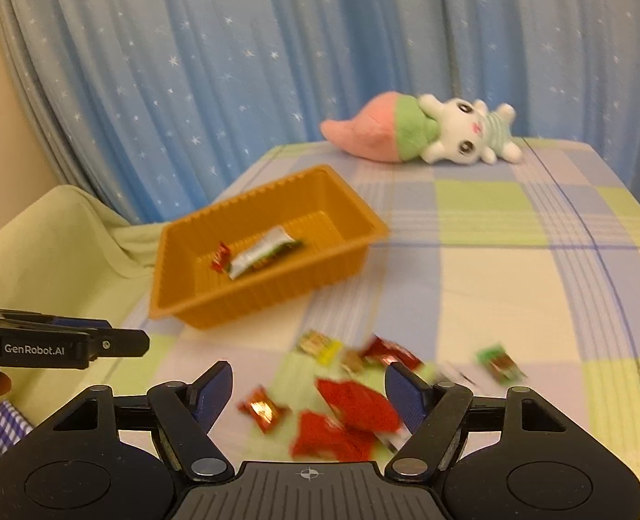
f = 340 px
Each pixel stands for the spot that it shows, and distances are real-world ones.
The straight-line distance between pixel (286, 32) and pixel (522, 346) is 819 mm.
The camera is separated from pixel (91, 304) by 1105 mm.
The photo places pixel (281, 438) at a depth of 263 mm.
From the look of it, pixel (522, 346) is 277 mm from the camera.
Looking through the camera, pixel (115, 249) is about 1167 mm away.
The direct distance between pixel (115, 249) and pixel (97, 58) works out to 733 mm.
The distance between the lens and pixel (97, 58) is 832 mm.
